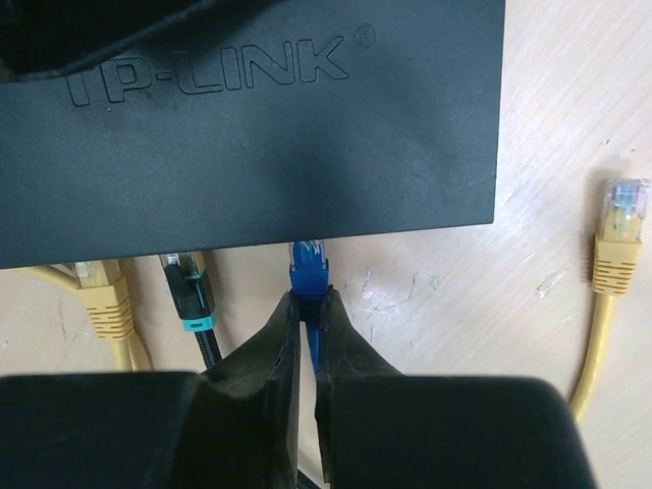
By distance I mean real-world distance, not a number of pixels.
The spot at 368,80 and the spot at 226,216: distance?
approximately 51 mm

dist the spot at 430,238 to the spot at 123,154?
approximately 103 mm

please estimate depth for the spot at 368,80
approximately 100 mm

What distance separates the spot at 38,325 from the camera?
approximately 154 mm

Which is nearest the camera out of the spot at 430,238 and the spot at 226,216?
the spot at 226,216

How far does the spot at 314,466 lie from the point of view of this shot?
approximately 66 mm

